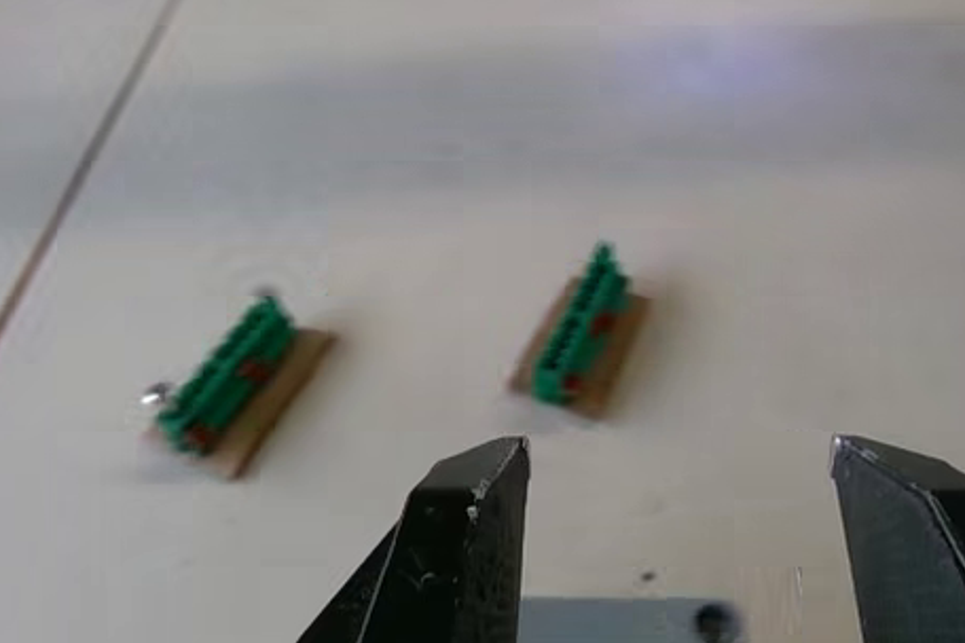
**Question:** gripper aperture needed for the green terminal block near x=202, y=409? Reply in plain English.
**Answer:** It measures about 1.5 cm.

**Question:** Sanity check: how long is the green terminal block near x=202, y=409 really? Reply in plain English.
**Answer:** around 4.7 cm

